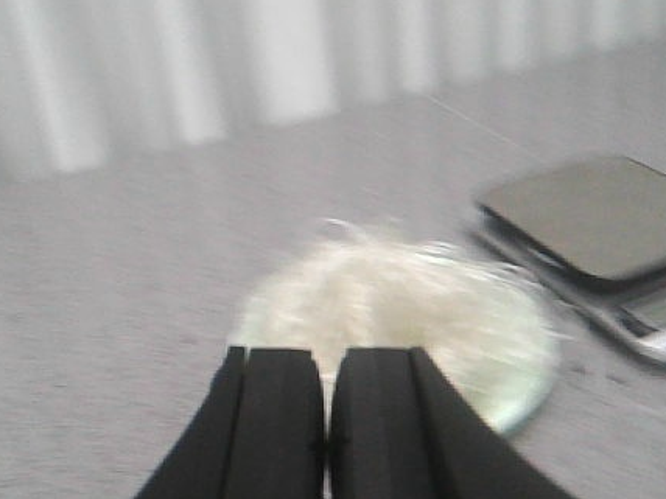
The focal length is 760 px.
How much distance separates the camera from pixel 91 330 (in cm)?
51.8

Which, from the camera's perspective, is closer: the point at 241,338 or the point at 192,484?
the point at 192,484

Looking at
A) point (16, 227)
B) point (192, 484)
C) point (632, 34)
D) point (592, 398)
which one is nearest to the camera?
point (192, 484)

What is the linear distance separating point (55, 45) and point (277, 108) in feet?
0.78

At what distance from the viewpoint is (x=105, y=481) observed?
0.40 m

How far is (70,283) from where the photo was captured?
22.68 inches

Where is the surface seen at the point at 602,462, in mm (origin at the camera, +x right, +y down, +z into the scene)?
(132, 104, 380)

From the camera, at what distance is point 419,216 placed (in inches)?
24.27

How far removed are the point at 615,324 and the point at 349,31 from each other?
51.1 centimetres

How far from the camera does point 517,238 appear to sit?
0.52 metres

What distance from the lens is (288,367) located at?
10.9 cm

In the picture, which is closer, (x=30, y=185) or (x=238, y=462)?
(x=238, y=462)

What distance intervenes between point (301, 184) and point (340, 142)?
0.327ft

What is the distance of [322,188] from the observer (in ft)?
2.23

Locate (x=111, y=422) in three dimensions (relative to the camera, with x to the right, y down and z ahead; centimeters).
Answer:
(-12.6, 9.8, 43.7)

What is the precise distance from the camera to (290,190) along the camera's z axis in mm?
682

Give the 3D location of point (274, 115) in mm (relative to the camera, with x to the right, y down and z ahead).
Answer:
(-65, -148, 840)

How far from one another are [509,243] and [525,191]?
2.05 inches

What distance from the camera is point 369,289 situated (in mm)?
386

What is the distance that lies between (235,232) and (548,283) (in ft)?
0.85

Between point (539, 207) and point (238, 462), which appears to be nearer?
point (238, 462)

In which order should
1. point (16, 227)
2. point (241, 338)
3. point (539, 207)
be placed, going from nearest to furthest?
point (241, 338), point (539, 207), point (16, 227)

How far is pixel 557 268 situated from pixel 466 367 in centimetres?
12.4
